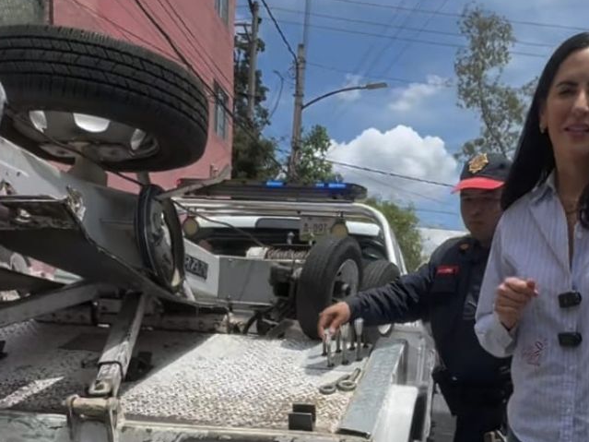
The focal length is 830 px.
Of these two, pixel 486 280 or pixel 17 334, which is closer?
pixel 486 280

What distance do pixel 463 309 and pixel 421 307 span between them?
0.21 meters

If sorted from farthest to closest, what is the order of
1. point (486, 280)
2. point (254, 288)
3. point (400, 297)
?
point (254, 288) → point (400, 297) → point (486, 280)

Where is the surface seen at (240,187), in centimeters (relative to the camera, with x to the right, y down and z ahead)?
(-35, -21, 529)

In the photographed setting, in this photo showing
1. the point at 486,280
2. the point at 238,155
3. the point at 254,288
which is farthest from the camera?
the point at 238,155

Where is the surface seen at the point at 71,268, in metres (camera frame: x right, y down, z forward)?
(-0.81, 0.17, 3.04)

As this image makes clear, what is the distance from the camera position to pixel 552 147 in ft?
6.72

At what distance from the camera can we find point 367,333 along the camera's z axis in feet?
10.9

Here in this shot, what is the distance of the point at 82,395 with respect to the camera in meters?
2.50

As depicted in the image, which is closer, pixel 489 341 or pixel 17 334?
pixel 489 341

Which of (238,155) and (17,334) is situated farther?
(238,155)

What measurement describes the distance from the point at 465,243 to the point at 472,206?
192mm

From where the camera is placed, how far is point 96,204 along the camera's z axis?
306 cm

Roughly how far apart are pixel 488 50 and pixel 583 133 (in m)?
18.9

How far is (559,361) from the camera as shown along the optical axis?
182cm

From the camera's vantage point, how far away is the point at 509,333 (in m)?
1.96

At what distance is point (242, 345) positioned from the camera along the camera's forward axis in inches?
128

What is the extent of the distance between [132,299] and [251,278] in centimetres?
137

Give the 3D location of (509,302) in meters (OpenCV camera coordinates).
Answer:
(0.48, 0.18, 1.84)

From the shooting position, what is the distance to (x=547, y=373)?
1.85m

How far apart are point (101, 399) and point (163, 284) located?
844 millimetres

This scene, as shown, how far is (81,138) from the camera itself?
10.3 ft

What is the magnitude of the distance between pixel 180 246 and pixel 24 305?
721 millimetres
